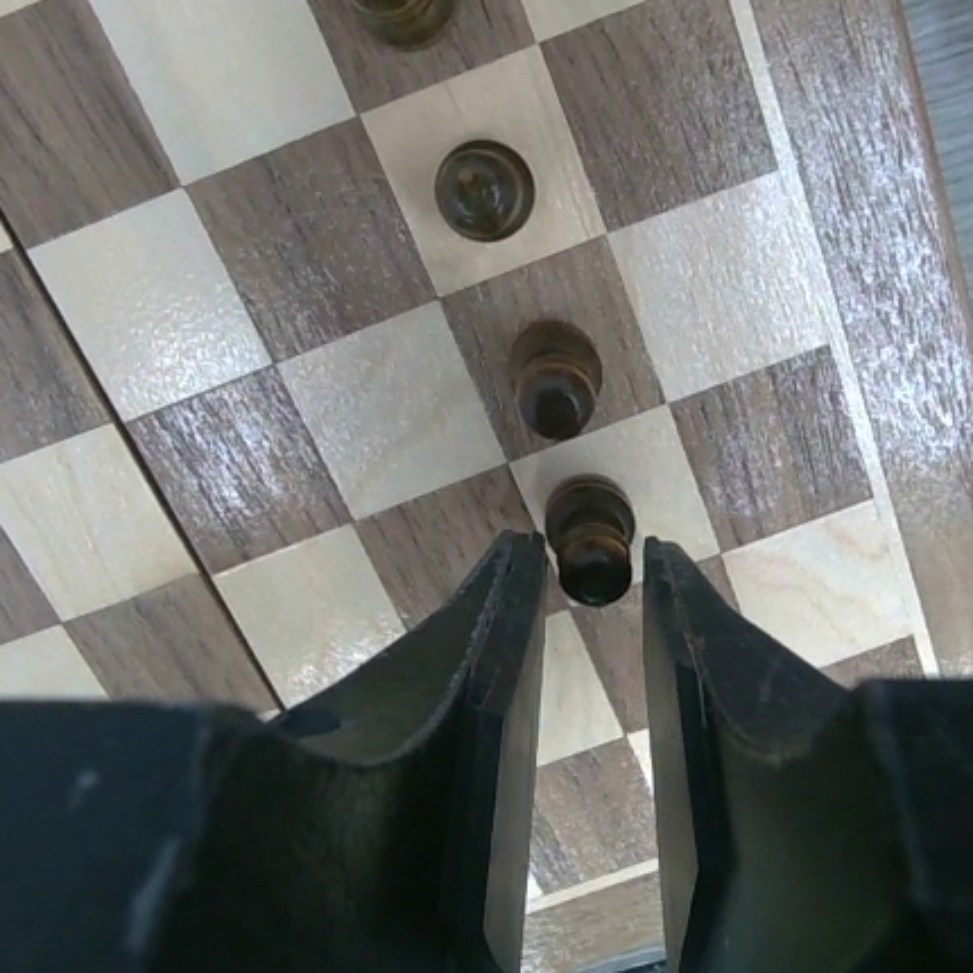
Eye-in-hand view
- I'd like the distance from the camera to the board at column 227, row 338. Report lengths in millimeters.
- 146 mm
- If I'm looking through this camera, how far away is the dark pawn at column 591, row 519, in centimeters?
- 14.7 cm
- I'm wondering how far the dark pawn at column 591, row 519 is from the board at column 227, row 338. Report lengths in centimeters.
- 6.7 cm
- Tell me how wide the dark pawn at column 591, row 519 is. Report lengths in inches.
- 0.5 in
